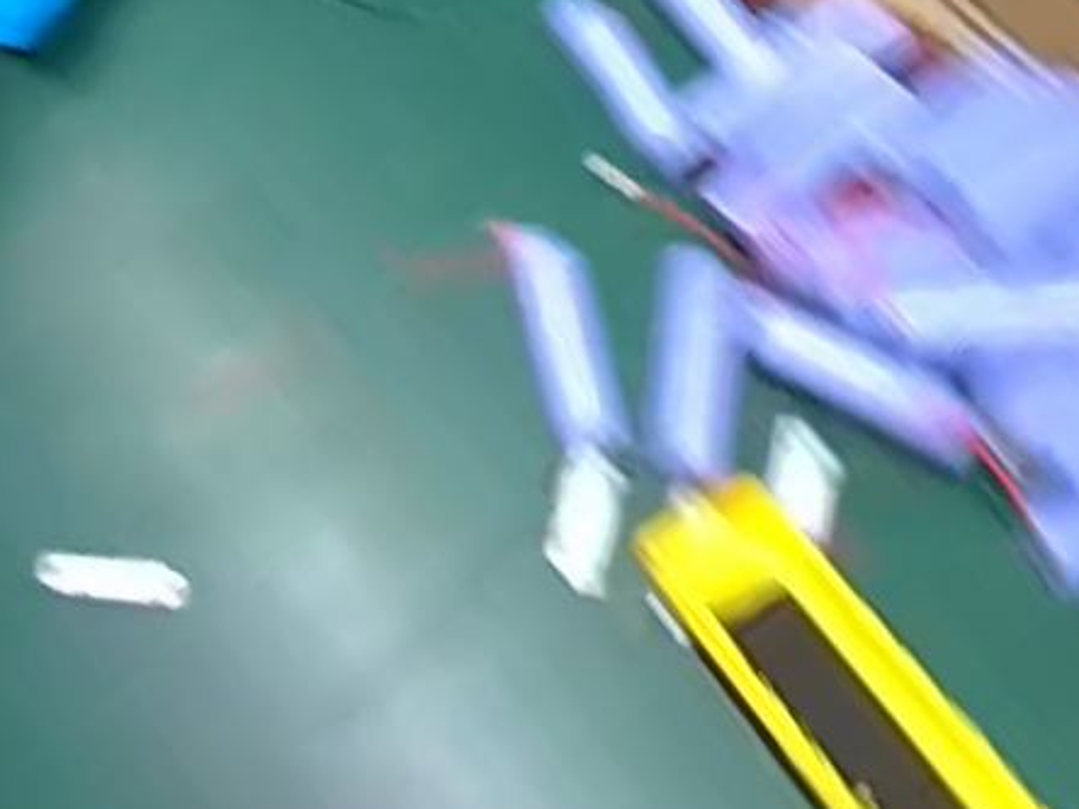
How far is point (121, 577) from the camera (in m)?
0.445
